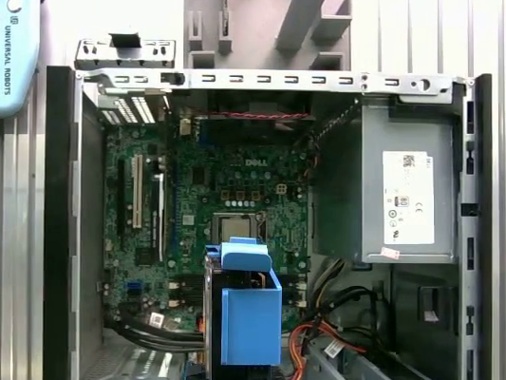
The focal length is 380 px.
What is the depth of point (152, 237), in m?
0.380
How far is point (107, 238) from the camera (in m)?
0.446
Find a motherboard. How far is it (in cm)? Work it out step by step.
Position in the image: (185, 192)
Edges: (104, 226), (307, 223)
Size in the image = √((307 - 104)² + (226 - 223)²) = 203 px
True size ≈ 24.4 cm
Distance = focal length · true size / size in the image = 380 · 24.4 / 203 = 45.7 cm
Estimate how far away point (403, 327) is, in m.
0.429
